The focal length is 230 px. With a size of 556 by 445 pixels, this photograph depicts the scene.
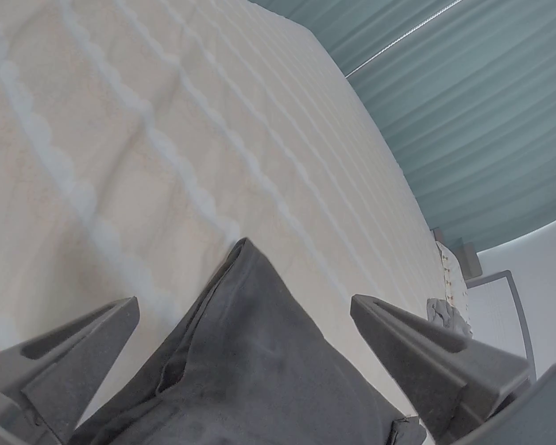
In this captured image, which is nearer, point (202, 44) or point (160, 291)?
point (160, 291)

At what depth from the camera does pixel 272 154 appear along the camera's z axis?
0.885ft

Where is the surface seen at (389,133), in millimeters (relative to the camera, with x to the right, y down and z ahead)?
(758, -568, 1392)

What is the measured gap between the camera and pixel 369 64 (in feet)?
3.899

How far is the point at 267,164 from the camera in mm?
254

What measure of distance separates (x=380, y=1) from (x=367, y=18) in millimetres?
139

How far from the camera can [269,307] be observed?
18.1 cm

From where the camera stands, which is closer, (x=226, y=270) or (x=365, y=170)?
(x=226, y=270)

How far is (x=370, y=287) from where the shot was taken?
36.6 centimetres

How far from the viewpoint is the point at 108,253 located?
0.111 m

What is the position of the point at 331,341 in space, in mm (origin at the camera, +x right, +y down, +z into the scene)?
(62, 134, 247)

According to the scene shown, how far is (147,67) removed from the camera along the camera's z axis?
6.38 inches

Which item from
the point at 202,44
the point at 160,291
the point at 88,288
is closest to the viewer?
the point at 88,288

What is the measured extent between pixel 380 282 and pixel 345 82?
979 mm

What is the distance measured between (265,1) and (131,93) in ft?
5.661

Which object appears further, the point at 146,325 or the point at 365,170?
the point at 365,170

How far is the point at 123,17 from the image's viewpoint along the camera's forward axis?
15.0 cm

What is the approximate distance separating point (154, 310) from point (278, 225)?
14.5cm

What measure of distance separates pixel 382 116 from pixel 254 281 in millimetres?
1545

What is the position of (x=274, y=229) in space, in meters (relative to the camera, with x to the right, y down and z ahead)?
(-0.004, 0.007, 0.230)

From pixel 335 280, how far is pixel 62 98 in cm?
33.1

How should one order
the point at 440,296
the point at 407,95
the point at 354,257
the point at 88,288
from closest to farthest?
the point at 88,288 → the point at 354,257 → the point at 440,296 → the point at 407,95

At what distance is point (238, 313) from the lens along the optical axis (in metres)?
0.158
